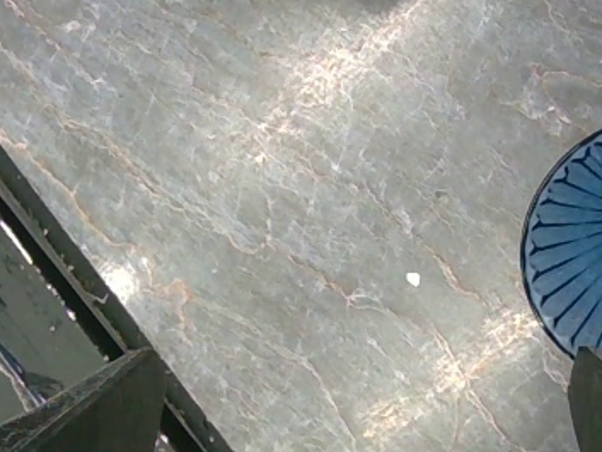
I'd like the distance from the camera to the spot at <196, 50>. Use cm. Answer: It's 38.3 centimeters away.
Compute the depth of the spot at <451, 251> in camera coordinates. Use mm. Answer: 345 millimeters from the camera.
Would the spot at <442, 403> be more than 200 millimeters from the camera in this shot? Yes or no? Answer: Yes.
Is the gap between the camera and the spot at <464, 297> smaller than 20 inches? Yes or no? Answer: Yes.
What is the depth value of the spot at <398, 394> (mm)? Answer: It's 368 millimeters away.
